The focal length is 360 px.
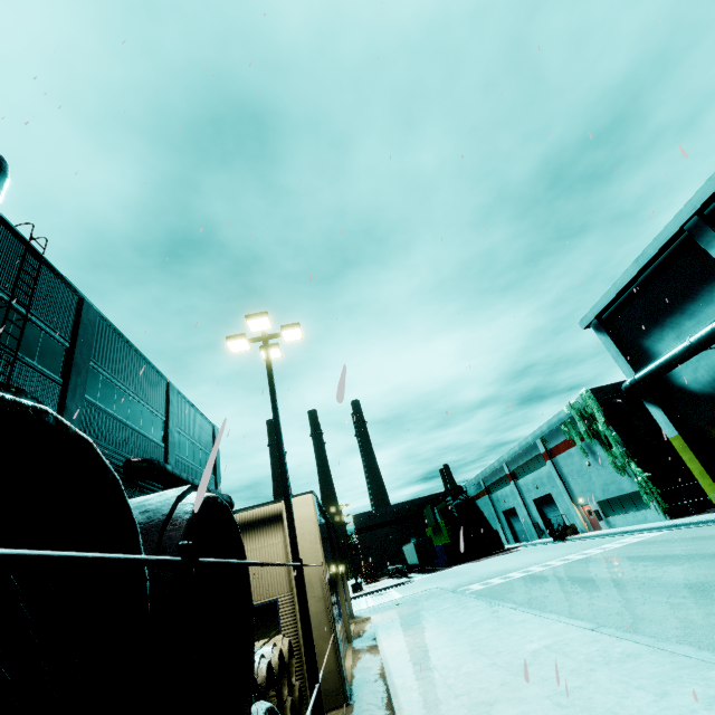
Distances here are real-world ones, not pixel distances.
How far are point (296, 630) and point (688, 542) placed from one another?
65.1 feet

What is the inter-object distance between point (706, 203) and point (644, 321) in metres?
8.33

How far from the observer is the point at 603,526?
33.6 meters

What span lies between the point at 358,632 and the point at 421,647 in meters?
8.15

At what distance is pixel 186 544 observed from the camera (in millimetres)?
2012

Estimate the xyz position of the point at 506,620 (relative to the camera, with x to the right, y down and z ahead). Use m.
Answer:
(4.86, 8.57, 11.64)

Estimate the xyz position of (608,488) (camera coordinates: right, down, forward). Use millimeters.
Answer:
(22472, 11761, 32031)

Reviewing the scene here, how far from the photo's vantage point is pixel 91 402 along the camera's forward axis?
1446 centimetres

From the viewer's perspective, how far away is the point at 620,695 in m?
5.51

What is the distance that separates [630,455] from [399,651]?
87.5ft

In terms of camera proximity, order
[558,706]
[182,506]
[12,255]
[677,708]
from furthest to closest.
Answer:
[12,255], [558,706], [677,708], [182,506]

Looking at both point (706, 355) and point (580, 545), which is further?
point (580, 545)

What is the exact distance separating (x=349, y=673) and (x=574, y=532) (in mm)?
35233

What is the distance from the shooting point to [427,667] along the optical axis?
9289 mm

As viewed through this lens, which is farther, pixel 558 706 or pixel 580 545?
pixel 580 545

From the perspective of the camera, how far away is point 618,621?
9.56 m

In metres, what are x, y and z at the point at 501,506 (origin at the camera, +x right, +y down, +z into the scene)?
(22.00, 22.85, 54.78)

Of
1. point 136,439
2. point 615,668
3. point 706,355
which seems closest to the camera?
point 615,668

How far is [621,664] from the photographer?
21.3 ft

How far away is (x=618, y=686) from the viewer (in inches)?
228

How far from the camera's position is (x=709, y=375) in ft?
72.5

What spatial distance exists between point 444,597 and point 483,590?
241cm

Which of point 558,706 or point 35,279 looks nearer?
point 558,706
